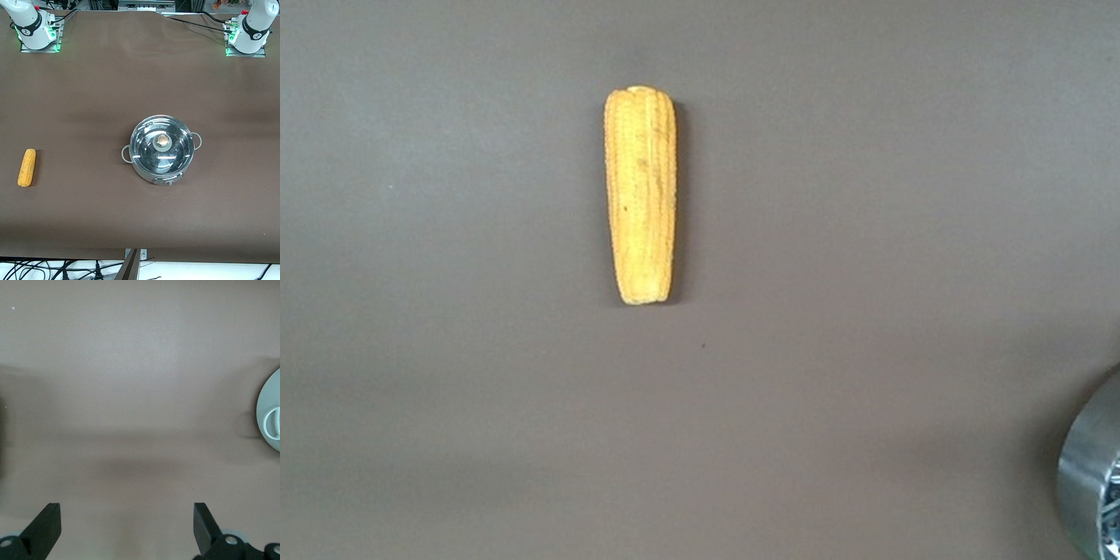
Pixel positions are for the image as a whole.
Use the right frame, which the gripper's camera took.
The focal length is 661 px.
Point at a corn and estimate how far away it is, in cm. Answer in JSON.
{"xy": [640, 195], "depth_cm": 47.6}
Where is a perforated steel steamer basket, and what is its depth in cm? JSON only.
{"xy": [1094, 481], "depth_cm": 50.5}
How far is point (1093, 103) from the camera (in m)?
0.498
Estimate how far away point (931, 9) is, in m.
0.483
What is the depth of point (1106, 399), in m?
0.532
